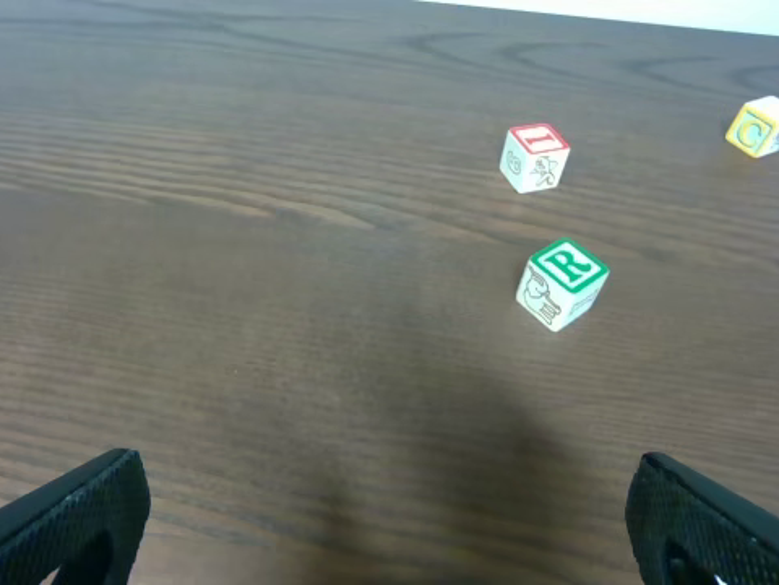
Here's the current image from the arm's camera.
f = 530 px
**Question:** After going 40 cm forward, am I still short of the block at (565, 273)? (yes/no)
**Answer:** no

**Question:** The block at (565, 273), relative to the gripper: left side or right side?
**Answer:** right

